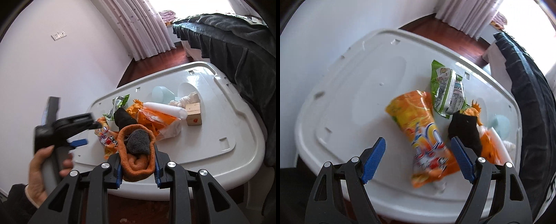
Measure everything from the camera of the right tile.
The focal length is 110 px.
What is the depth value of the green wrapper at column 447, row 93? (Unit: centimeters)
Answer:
approximately 17.3 cm
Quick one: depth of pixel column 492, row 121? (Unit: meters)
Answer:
approximately 0.239 m
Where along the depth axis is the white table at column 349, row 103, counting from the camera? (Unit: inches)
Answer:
approximately 6.5 in
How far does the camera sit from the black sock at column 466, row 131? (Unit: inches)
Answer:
approximately 5.6 in
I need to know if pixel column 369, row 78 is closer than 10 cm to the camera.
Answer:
no
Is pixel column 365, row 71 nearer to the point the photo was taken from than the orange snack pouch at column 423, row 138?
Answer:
no
